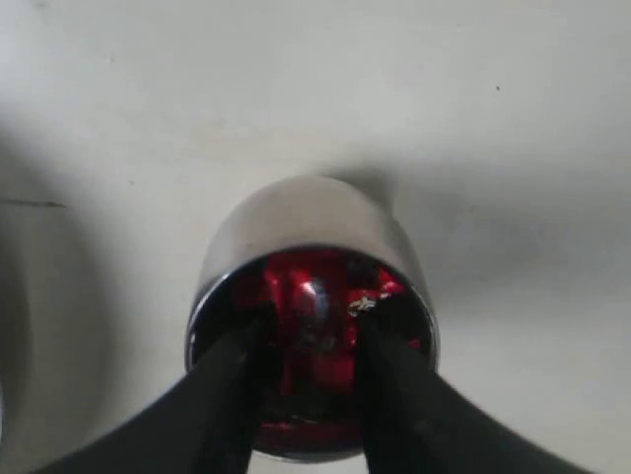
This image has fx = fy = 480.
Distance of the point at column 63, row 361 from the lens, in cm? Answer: 22 centimeters
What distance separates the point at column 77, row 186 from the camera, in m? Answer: 0.19 meters
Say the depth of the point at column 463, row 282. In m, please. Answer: 0.21 meters
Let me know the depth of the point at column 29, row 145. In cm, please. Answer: 19 centimeters
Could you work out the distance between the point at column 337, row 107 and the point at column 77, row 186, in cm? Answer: 11 centimeters
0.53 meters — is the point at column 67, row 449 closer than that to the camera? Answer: Yep
